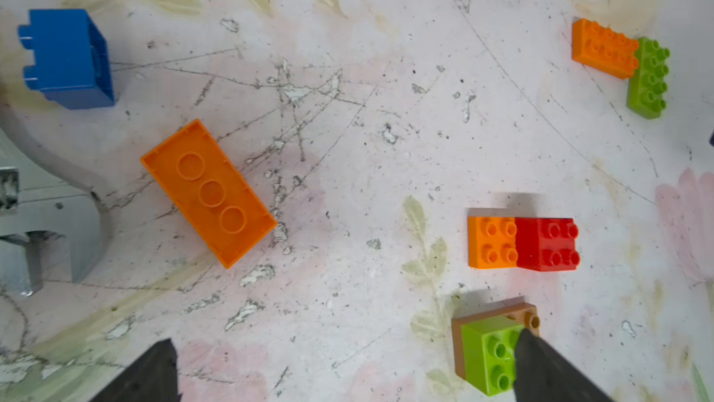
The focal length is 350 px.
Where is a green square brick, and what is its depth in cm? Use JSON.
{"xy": [645, 97], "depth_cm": 30.0}
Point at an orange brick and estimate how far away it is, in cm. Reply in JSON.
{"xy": [187, 162], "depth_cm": 16.9}
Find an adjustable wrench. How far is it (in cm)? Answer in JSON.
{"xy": [7, 199], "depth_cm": 14.5}
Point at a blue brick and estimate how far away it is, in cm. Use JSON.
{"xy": [69, 73], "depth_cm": 14.0}
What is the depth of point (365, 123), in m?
0.22
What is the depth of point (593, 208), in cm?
28.2
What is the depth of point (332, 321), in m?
0.20
